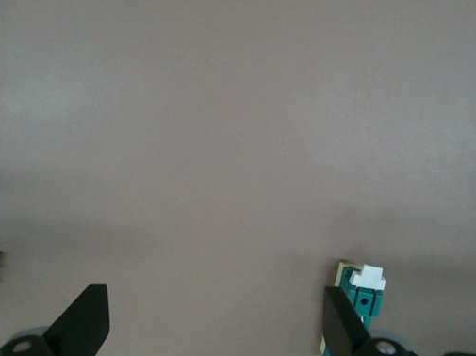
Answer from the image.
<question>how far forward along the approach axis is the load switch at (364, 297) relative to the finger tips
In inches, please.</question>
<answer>Approx. 10.0 in.</answer>
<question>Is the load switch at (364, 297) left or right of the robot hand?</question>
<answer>Right.</answer>
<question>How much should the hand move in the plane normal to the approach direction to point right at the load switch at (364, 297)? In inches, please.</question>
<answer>6.2 in to the right, 4.4 in down.</answer>
